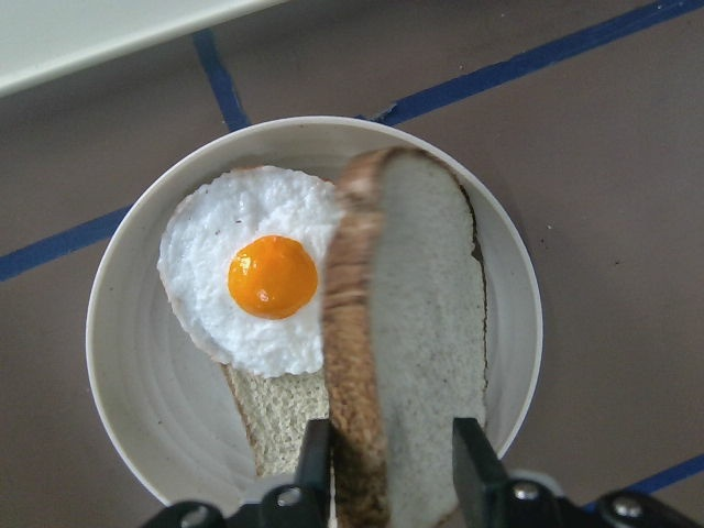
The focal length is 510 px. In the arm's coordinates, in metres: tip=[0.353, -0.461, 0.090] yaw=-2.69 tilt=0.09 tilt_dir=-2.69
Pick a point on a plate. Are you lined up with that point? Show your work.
Plate: pixel (165, 404)
Where the gripper would land: (391, 448)
Gap right in the picture: about -0.092 m
Gap up in the picture: about -0.013 m, after correcting for the viewing angle (in raw pixels, the point is above the landing spot)
Picture right, in the arm's axes = (cos(yaw), sin(yaw)) = (cos(-2.69), sin(-2.69)) = (-0.900, -0.436)
Picture up, in the arm's axes = (-sin(yaw), cos(yaw)) = (0.436, -0.900)
Move = gap right * picture right + gap up * picture up = -0.092 * (-0.900, -0.436) + (-0.013) * (0.436, -0.900) = (0.077, 0.052) m
New position = tip + move = (0.353, -0.461) + (0.077, 0.052) = (0.430, -0.409) m
Distance to move = sqrt(0.077^2 + 0.052^2) = 0.093 m
Lined up (within 0.02 m)? 0.093 >= 0.02, so no
